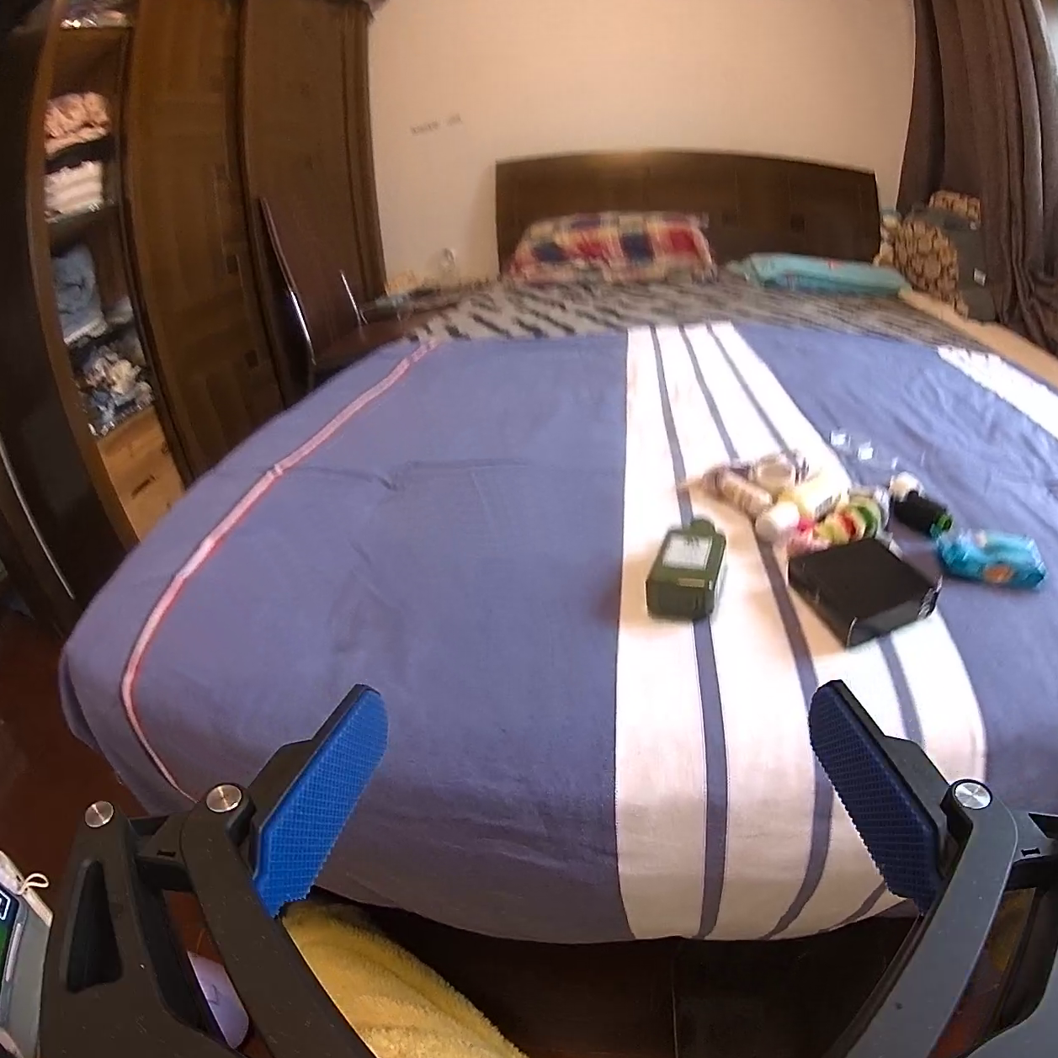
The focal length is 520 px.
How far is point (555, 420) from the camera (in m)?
0.567
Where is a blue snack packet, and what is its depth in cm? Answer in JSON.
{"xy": [993, 560], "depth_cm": 28.6}
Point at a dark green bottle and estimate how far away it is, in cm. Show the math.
Location: (686, 573)
Edge pixels: (652, 565), (720, 573)
Span in pixels = sqrt((720 - 652)^2 + (573 - 565)^2) = 68 px
Actual span ≈ 4.1 cm
Distance = focal length * actual span / span in pixels = 520 * 4.1 / 68 = 31.4 cm
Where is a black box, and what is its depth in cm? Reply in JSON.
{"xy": [863, 590], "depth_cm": 27.2}
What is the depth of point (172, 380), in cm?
94.1
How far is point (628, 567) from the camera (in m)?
0.344
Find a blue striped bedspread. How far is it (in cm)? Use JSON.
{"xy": [450, 539], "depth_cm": 38.5}
